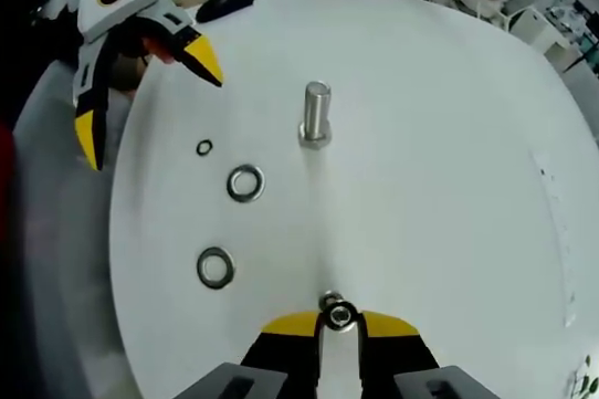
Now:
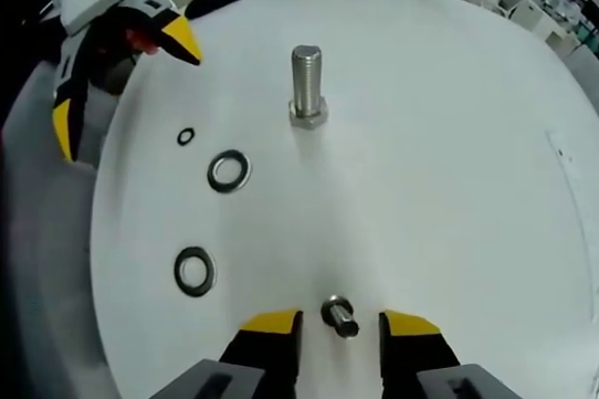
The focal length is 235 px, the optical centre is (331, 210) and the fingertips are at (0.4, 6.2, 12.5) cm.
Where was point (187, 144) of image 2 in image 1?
[205, 155]
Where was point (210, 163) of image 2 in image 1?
[228, 174]
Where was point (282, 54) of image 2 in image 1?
[291, 71]
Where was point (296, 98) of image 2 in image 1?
[306, 123]
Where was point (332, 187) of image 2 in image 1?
[333, 201]
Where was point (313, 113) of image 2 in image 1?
[319, 136]
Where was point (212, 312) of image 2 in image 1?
[231, 303]
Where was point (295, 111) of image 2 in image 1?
[304, 133]
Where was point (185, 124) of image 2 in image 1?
[203, 136]
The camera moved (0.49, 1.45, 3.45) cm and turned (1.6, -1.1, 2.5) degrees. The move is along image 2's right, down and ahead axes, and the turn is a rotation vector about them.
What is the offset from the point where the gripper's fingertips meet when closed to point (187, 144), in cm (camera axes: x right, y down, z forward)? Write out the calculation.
Same point in image 1: (205, 155)
Lens distortion: too large to triangulate
Depth ≈ 17.0 cm
Right of the camera ≈ -12.5 cm
Down from the camera ≈ -5.7 cm
Offset = (right, down, depth) − fingertips = (-12.5, -5.7, 17.0) − (0.4, 6.2, 12.5) = (-12.9, -11.9, 4.5) cm
Would the fingertips close on that exact spot? no
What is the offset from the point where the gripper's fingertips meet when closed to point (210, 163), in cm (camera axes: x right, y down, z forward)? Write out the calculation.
Same point in image 1: (228, 174)
Lens distortion: too large to triangulate
Depth ≈ 16.6 cm
Right of the camera ≈ -9.6 cm
Down from the camera ≈ -3.8 cm
Offset = (right, down, depth) − fingertips = (-9.6, -3.8, 16.6) − (0.4, 6.2, 12.5) = (-10.0, -10.0, 4.1) cm
Would the fingertips close on that exact spot? no
